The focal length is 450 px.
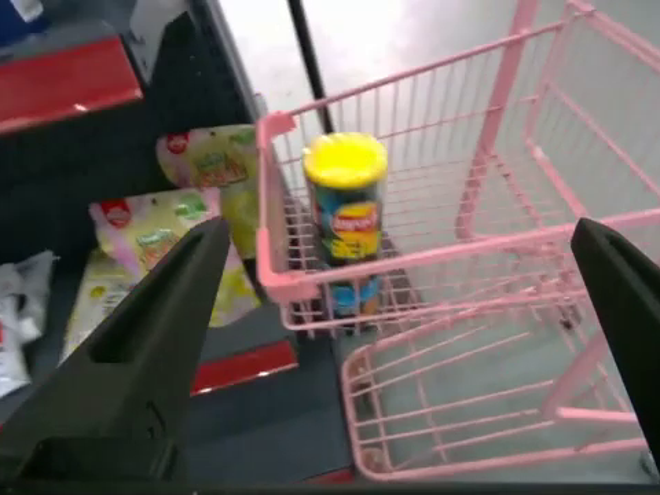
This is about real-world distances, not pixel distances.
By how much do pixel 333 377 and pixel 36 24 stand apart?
2.696 ft

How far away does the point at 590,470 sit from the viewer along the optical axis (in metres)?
0.851

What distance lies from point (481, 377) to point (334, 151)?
818 millimetres

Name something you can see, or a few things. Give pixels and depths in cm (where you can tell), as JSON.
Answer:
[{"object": "pink wire cart", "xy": [586, 206]}, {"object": "yellow-lidded chip can", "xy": [344, 219], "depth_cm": 39.2}]

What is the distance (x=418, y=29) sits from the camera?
2307 millimetres

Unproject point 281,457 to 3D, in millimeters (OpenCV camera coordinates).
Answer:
(-97, 417, 924)

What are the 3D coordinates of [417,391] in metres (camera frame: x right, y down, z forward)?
(0.196, 0.325, 1.029)

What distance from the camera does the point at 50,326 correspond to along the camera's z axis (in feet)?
2.448

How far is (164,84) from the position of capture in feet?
2.182

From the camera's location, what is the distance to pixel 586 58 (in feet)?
6.284

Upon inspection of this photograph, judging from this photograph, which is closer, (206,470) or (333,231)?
(333,231)

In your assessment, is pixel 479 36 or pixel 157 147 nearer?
pixel 157 147

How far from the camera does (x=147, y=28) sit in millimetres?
377

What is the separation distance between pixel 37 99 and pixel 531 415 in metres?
0.987

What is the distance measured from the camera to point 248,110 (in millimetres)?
711

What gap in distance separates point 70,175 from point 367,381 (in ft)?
2.286

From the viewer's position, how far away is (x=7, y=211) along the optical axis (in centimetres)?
76.9

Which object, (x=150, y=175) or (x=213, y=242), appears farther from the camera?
(x=150, y=175)
